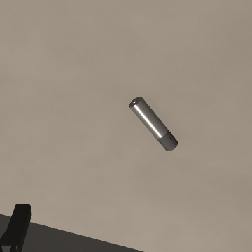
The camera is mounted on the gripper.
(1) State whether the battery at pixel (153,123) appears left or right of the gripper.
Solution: Right.
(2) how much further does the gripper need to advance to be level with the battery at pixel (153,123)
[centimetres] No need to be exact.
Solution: About 7 centimetres.
